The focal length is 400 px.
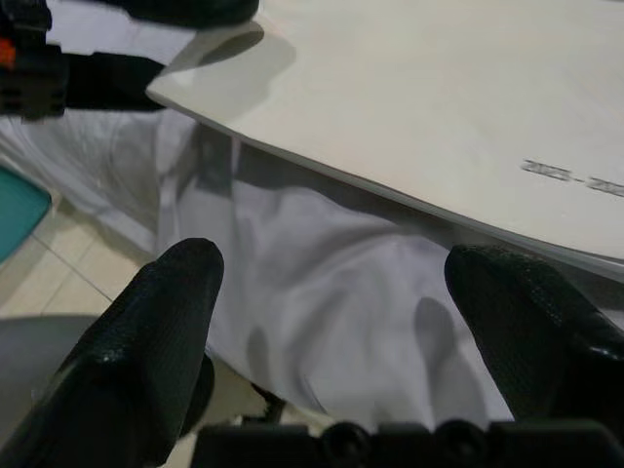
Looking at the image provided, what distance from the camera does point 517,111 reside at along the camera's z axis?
153 mm

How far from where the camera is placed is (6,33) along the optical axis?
0.13 meters

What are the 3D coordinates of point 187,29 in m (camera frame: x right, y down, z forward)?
(-0.051, -0.084, 0.161)

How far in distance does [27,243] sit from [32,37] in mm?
1047

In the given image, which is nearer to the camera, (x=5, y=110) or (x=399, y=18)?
(x=5, y=110)

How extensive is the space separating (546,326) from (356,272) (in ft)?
0.29

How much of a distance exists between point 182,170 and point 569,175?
18.5cm

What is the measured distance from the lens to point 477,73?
0.17 metres

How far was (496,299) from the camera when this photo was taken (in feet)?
0.26

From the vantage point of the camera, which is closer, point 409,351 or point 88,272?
point 409,351

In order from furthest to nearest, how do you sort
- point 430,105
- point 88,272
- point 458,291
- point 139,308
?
point 88,272 > point 430,105 > point 458,291 > point 139,308

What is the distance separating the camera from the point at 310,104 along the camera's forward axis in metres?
0.17

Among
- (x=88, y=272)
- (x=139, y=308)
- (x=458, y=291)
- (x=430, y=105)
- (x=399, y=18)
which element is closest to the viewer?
(x=139, y=308)

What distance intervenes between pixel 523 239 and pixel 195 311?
107mm

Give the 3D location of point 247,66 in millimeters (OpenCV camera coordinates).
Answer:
(-29, -75, 176)

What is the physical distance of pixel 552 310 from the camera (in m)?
0.07

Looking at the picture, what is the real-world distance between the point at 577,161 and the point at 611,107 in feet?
0.10

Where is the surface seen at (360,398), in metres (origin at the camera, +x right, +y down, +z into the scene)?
(0.018, 0.061, 0.143)

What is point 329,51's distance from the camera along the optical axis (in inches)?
7.31

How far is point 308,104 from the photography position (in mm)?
169

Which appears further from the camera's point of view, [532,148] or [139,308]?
[532,148]

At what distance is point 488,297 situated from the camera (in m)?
0.08

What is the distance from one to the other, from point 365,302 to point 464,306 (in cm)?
5.4
